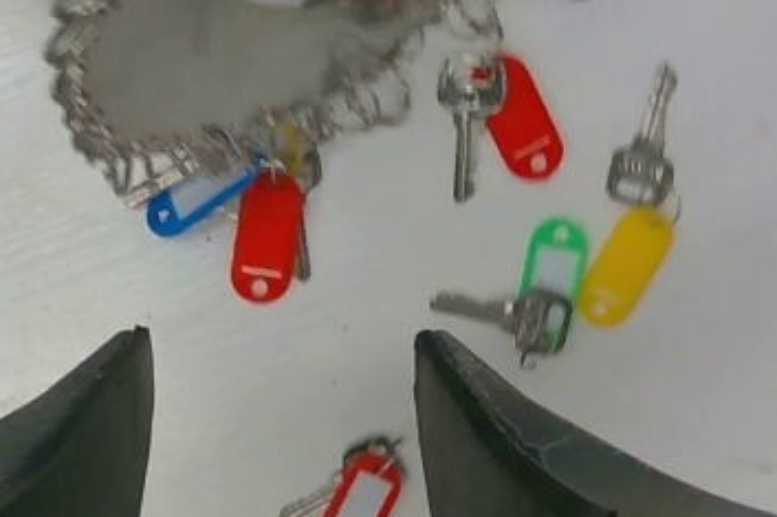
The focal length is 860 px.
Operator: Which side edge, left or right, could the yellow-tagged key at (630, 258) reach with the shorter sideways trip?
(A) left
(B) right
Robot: (B) right
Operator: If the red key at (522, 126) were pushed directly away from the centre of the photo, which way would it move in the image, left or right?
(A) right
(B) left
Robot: (A) right
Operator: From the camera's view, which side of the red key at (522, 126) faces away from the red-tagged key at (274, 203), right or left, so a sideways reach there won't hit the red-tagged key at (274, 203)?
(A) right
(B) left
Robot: (A) right
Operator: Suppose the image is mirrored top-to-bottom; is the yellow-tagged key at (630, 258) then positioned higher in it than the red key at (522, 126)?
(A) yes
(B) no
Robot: (A) yes
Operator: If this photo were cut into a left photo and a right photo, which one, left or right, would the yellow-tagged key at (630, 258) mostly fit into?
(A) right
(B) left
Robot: (A) right
